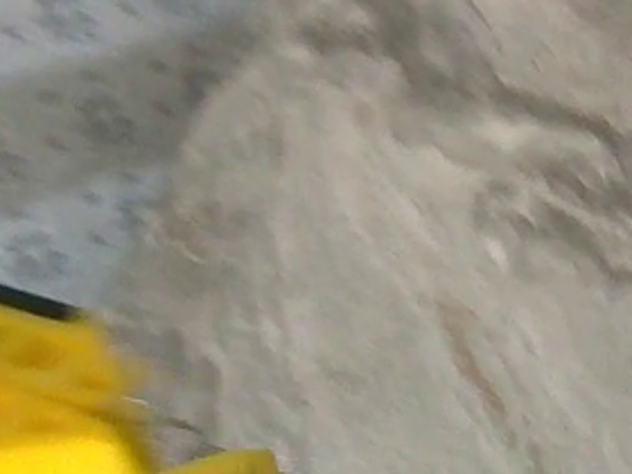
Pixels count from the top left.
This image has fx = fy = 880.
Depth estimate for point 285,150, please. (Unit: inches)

22.7 inches

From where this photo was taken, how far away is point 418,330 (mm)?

438 millimetres

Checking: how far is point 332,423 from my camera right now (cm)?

46.2 centimetres

